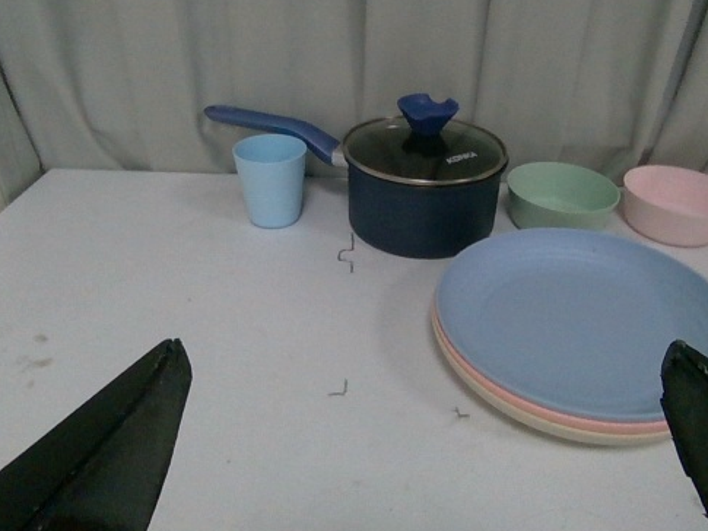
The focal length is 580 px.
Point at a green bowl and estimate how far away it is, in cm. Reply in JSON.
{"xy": [553, 193], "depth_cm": 68.0}
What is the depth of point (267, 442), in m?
0.392
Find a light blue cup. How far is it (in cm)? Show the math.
Location: (267, 159)
Edge pixels: (270, 134), (270, 228)
Apparent size = 228 - 134 = 94 px
Physical size: about 10.2 cm
Depth = focal length * physical size / apparent size = 580 * 10.2 / 94 = 62.9 cm
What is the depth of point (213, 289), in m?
0.537
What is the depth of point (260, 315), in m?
0.506
